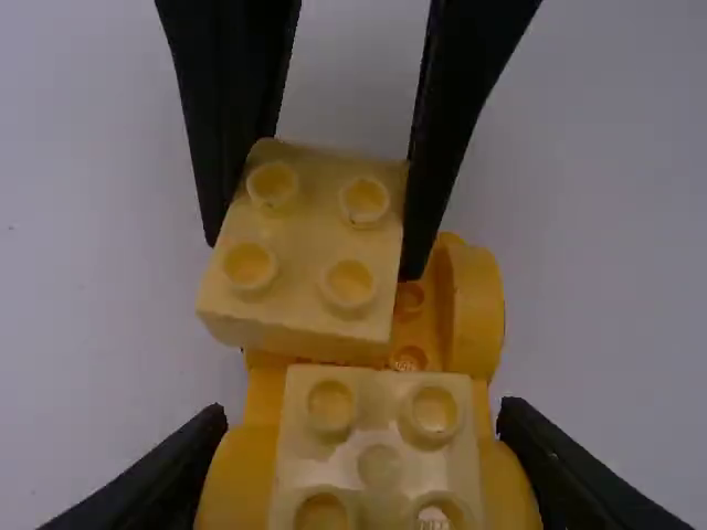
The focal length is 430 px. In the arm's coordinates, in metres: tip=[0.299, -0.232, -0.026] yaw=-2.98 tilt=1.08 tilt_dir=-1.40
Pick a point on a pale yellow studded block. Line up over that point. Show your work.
Pale yellow studded block: pixel (378, 467)
Going straight down, the gripper lands at: (365, 425)
Error right in the image: about 0.002 m
Error up in the image: about -0.013 m
Image right, in the arm's axes = (cos(yaw), sin(yaw)) = (cos(-2.98), sin(-2.98)) = (-0.987, -0.161)
Image up, in the arm's axes = (-sin(yaw), cos(yaw)) = (0.161, -0.987)
Move = error right * image right + error up * image up = 0.002 * (-0.987, -0.161) + (-0.013) * (0.161, -0.987) = (-0.004, 0.013) m
New position = tip + move = (0.299, -0.232) + (-0.004, 0.013) = (0.295, -0.219) m
Distance to move = sqrt((-0.004)^2 + 0.013^2) = 0.014 m
Already lined up (within 0.02 m)? 0.014 < 0.02, so yes
